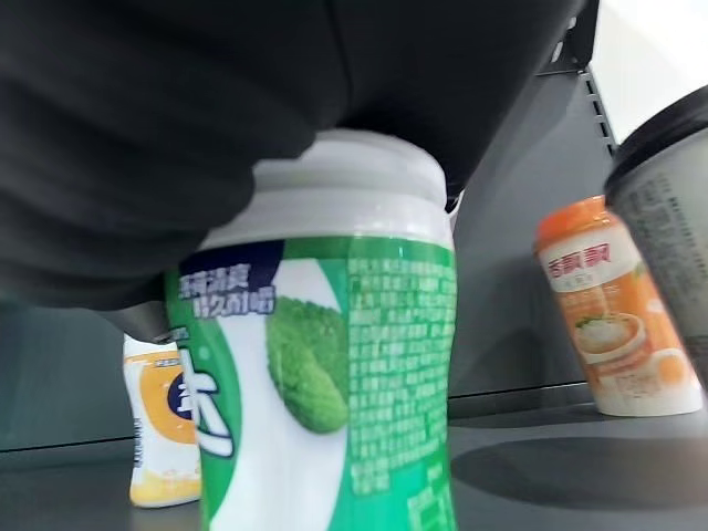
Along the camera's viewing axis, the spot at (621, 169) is 12.6 cm out.
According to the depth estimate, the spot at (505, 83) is 6.5 cm from the camera.
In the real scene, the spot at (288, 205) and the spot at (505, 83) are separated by 4.6 cm, point to point.
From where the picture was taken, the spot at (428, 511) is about 7.3 cm away.
